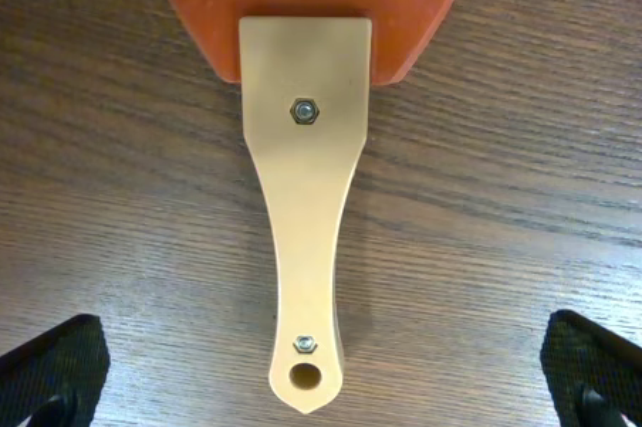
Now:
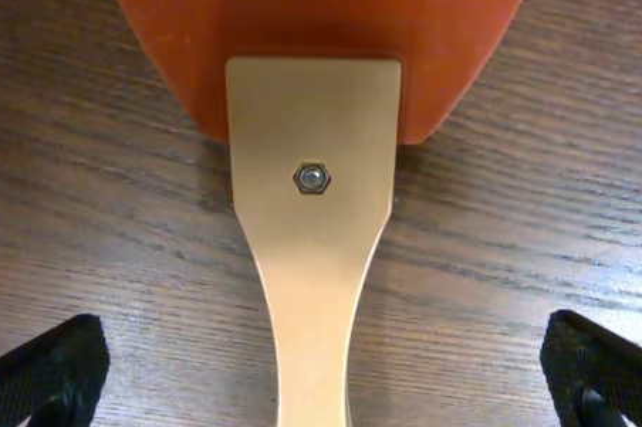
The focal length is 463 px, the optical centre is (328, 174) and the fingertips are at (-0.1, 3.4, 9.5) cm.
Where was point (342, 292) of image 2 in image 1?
[327, 212]
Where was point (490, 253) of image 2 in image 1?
[451, 183]
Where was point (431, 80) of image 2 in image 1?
[394, 33]
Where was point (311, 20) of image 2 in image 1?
out of view
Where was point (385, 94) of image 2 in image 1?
[359, 45]
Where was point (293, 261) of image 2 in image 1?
[290, 180]
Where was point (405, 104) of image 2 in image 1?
[375, 53]
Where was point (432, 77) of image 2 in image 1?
[395, 31]
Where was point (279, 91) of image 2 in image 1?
[279, 42]
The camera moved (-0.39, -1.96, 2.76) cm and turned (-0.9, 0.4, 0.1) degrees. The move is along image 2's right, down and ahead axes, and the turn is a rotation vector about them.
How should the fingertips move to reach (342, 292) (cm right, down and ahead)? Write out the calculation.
Same point in image 1: (327, 212)
Lens distortion: small
Corrected for the turn = (327, 212) rotated by (0.9, -0.4, -0.1) degrees = (324, 205)
Shift in y = 205 − 292 = -87 px
Pixels from centre = 205 − 174 = 31 px
Depth = (focal length × move down − pixels from centre × move ahead) ÷ shift = (463 × (-1.96) − 31 × 2.76) ÷ (-87) = (-907.48 − 85.56) ÷ (-87) = -993.04 ÷ (-87) = 11.4 cm
Right of the camera = (x − centre x) × depth ÷ focal length = (342 − 328) × 11.4 ÷ 463 = 0.3 cm
Down from the camera = (y − centre y) × depth ÷ focal length = (292 − 174) × 11.4 ÷ 463 = 2.9 cm
Offset = (right, down, depth) − fingertips = (0.3, 2.9, 11.4) − (-0.1, 3.4, 9.5) = (0.4, -0.5, 1.9) cm
Between the fingers? no
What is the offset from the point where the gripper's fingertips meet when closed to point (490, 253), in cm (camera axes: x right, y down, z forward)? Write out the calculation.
Same point in image 1: (451, 183)
Lens distortion: small
Corrected for the turn = (451, 183) rotated by (0.9, -0.4, -0.1) degrees = (448, 176)
Shift in y = 176 − 253 = -77 px
Pixels from centre = 176 − 174 = 2 px
Depth = (focal length × move down − pixels from centre × move ahead) ÷ shift = (463 × (-1.96) − 2 × 2.76) ÷ (-77) = (-907.48 − 5.52) ÷ (-77) = -913 ÷ (-77) = 11.9 cm
Right of the camera = (x − centre x) × depth ÷ focal length = (490 − 328) × 11.9 ÷ 463 = 4.2 cm
Down from the camera = (y − centre y) × depth ÷ focal length = (253 − 174) × 11.9 ÷ 463 = 2.0 cm
Offset = (right, down, depth) − fingertips = (4.2, 2.0, 11.9) − (-0.1, 3.4, 9.5) = (4.3, -1.4, 2.4) cm
Between the fingers? no
